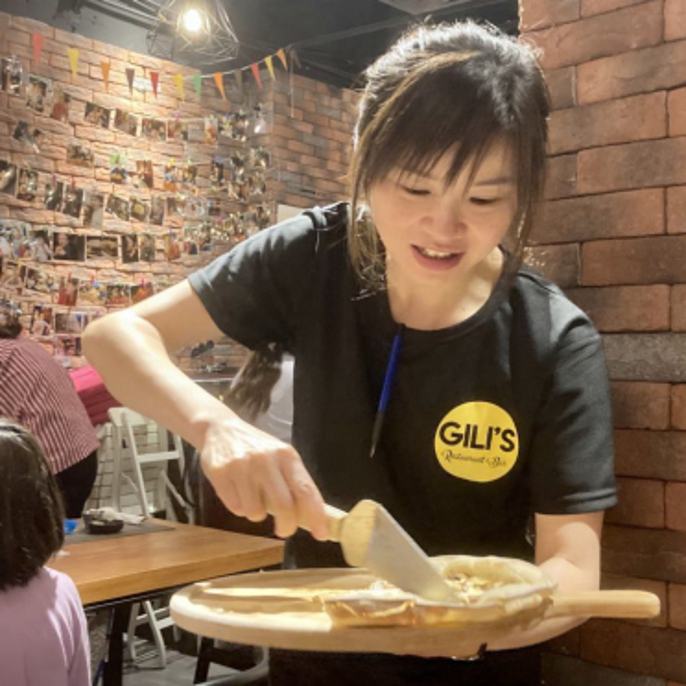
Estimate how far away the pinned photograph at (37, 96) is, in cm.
498.4
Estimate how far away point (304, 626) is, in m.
0.75
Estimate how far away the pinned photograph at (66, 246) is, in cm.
517.6
